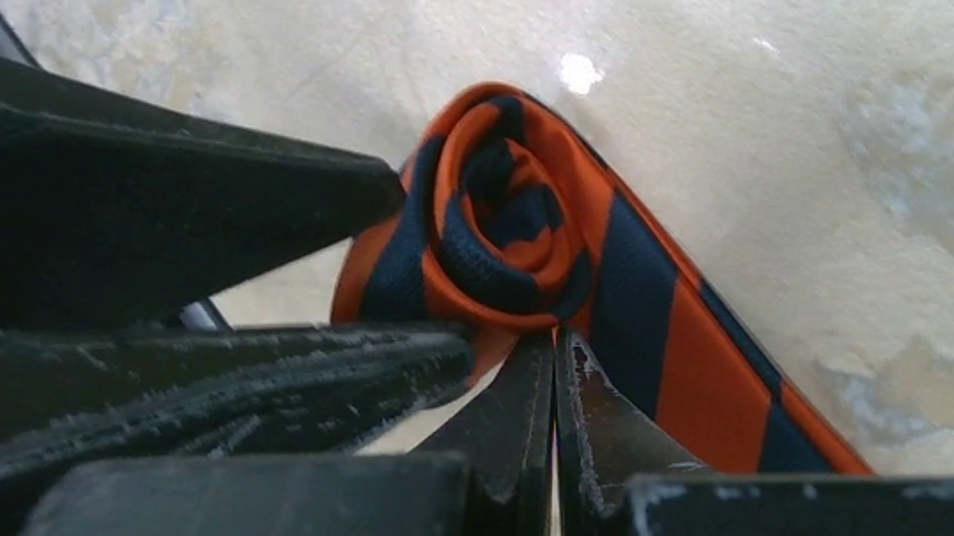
Give me the fingertip distance to the fabric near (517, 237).
24 millimetres

